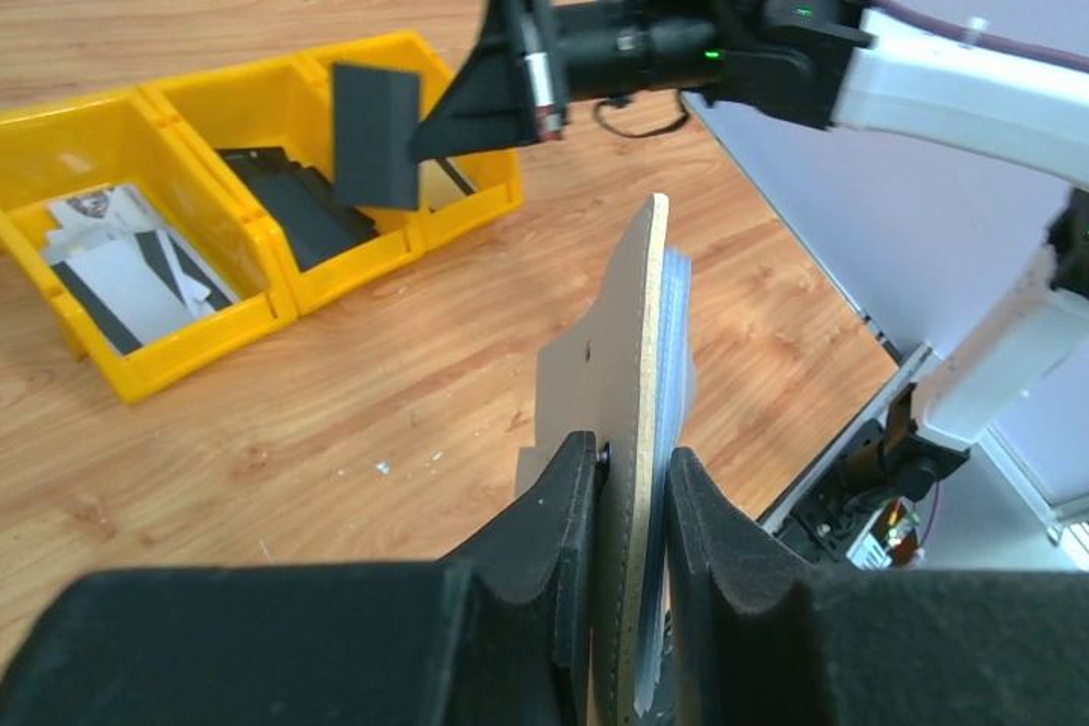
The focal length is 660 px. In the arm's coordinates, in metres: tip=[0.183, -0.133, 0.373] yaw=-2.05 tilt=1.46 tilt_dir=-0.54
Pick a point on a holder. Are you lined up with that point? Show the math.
Holder: pixel (649, 350)
Spot straight below the gripper: (639, 451)
Error right in the image ≈ -0.013 m
Error up in the image ≈ 0.006 m
Image right, in the arm's axes = (cos(yaw), sin(yaw)) = (cos(-2.05), sin(-2.05)) = (-0.461, -0.887)
Image up, in the arm's axes = (-sin(yaw), cos(yaw)) = (0.887, -0.461)
Move = error right * image right + error up * image up = -0.013 * (-0.461, -0.887) + 0.006 * (0.887, -0.461) = (0.011, 0.009) m
Goal = tip + move = (0.183, -0.133) + (0.011, 0.009) = (0.194, -0.124) m
Distance to move = sqrt(0.011^2 + 0.009^2) = 0.014 m
Lined up (within 0.02 m)? 0.014 < 0.02, so yes
